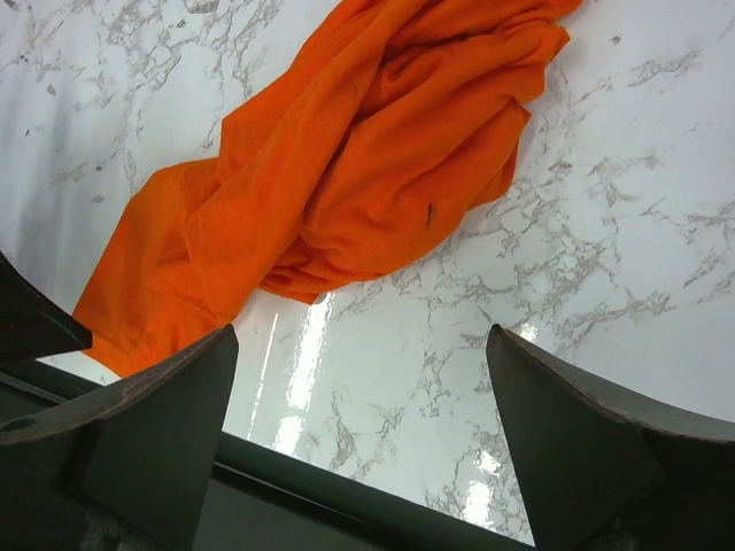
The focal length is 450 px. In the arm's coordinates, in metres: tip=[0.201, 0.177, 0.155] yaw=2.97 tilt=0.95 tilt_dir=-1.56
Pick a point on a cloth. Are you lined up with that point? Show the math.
Cloth: pixel (350, 167)
Spot straight below the gripper: (417, 321)
Gap right in the picture ≈ -0.026 m
Gap up in the picture ≈ 0.084 m
Picture right, in the arm's axes = (cos(yaw), sin(yaw)) = (cos(2.97), sin(2.97)) = (-0.985, 0.171)
Picture up, in the arm's axes = (-sin(yaw), cos(yaw)) = (-0.171, -0.985)
Move = gap right × picture right + gap up × picture up = -0.026 × (-0.985, 0.171) + 0.084 × (-0.171, -0.985) = (0.011, -0.087) m
Target = tip + move = (0.201, 0.177) + (0.011, -0.087) = (0.212, 0.090) m
Distance to move = √(0.011² + (-0.087)²) = 0.088 m
Lined up (within 0.02 m)? 0.088 ≥ 0.02, so no
